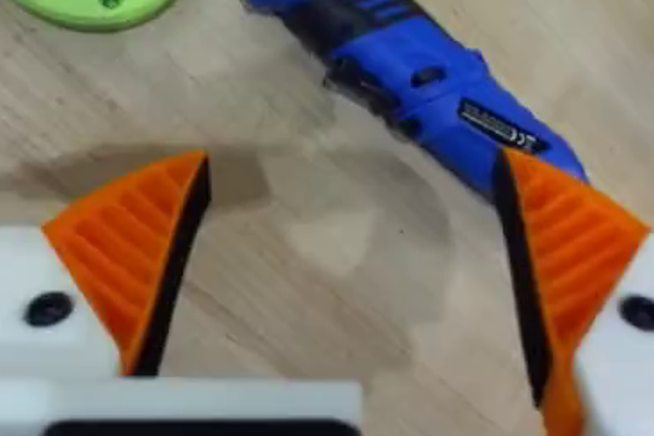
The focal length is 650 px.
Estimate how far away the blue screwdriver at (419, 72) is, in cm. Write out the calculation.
Real span ≈ 4.9 cm
Edges: (382, 119), (449, 36)
Span in pixels = √((449 - 382)² + (119 - 36)²) = 107 px
Distance = focal length × real span / span in pixels = 650 × 4.9 / 107 = 29.8 cm
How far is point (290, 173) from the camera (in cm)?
30.8
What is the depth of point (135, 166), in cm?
28.4
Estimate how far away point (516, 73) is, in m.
0.35
